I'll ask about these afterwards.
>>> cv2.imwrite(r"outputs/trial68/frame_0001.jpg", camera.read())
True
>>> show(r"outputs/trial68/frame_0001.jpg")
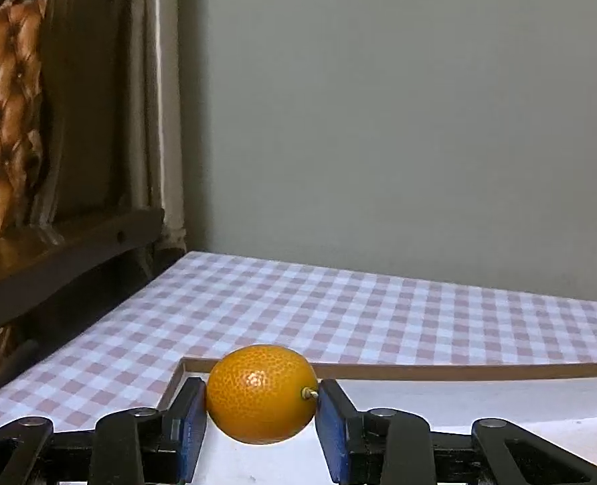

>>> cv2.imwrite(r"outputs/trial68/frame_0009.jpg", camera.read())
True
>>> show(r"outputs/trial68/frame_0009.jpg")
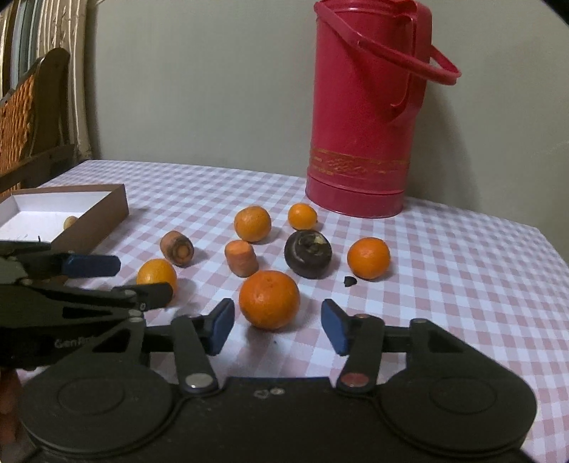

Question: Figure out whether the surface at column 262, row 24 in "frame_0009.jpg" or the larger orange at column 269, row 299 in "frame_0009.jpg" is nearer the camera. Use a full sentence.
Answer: Weighing the larger orange at column 269, row 299 in "frame_0009.jpg" against the surface at column 262, row 24 in "frame_0009.jpg" for camera distance, the nearer is the larger orange at column 269, row 299 in "frame_0009.jpg".

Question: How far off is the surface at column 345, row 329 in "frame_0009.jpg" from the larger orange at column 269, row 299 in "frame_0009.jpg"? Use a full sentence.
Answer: From the larger orange at column 269, row 299 in "frame_0009.jpg" to the surface at column 345, row 329 in "frame_0009.jpg" it is 7.5 cm.

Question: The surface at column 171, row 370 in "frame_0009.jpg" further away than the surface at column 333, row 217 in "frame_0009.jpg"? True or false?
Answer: false

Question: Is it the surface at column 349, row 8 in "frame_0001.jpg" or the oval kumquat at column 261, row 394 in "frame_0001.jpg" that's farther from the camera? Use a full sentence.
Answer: Of the surface at column 349, row 8 in "frame_0001.jpg" and the oval kumquat at column 261, row 394 in "frame_0001.jpg", the camera is farther from the surface at column 349, row 8 in "frame_0001.jpg".

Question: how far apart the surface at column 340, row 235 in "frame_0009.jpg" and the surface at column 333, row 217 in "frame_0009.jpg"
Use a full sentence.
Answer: The estimated distance from the surface at column 333, row 217 in "frame_0009.jpg" to the surface at column 340, row 235 in "frame_0009.jpg" is 4.3 cm.

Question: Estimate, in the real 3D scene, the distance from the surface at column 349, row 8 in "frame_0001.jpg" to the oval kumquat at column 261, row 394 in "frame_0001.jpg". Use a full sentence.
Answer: The distance from the surface at column 349, row 8 in "frame_0001.jpg" to the oval kumquat at column 261, row 394 in "frame_0001.jpg" is 53.0 cm.

